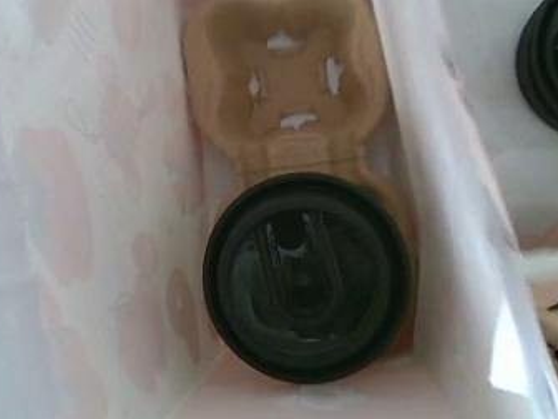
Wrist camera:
How far away from the viewer does the point at (x=283, y=67) sit? Answer in inches. Digits only.
Answer: 15.3
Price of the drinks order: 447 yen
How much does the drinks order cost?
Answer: 447 yen
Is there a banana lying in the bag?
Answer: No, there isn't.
Which is at a greater distance from the camera, the point at (x=17, y=202) or the takeout coffee at (x=306, y=278)?
Answer: takeout coffee
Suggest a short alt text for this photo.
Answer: Black-lidded cup in a brown carrier inside a patterned bag
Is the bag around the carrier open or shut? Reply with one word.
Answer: Open
